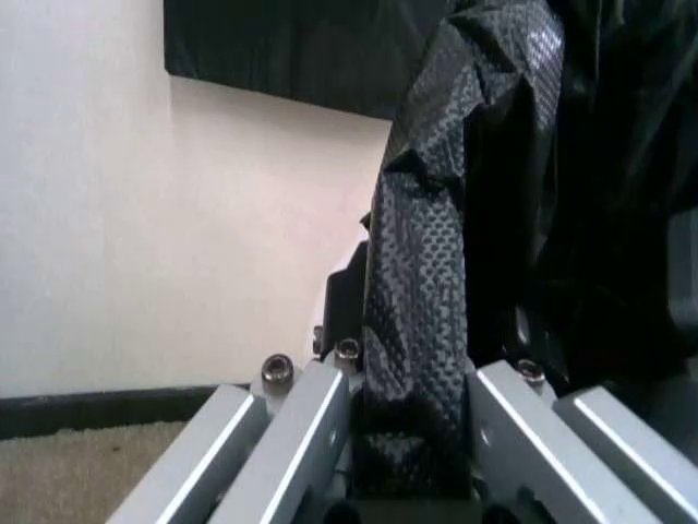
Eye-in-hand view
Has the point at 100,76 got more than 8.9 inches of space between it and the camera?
Yes
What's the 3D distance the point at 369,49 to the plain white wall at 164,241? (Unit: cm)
30.2
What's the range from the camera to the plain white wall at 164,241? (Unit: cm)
43.8
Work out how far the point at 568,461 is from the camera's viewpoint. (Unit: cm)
6.3
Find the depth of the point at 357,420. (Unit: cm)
9.1
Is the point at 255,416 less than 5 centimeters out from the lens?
No
